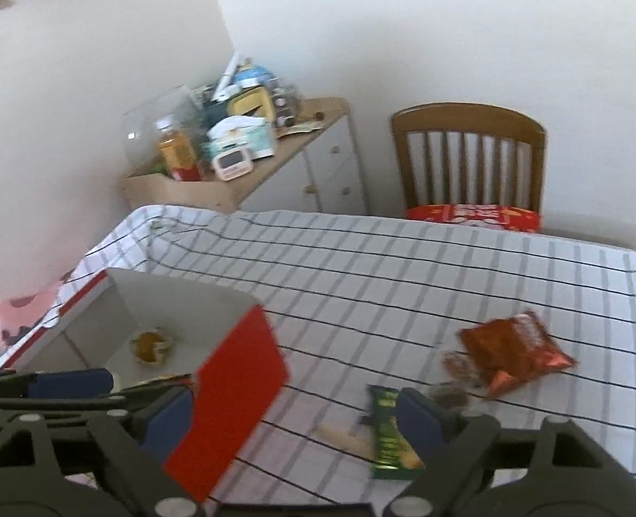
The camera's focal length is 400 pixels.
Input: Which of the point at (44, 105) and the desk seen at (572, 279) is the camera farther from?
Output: The point at (44, 105), it's more distant.
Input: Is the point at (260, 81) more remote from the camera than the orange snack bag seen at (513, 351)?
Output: yep
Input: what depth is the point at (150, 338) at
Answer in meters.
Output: I'd say 0.46 meters.
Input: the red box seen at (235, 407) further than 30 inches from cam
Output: nope
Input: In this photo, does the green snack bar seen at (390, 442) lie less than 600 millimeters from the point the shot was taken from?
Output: yep
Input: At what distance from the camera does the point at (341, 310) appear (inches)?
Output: 19 inches, roughly.
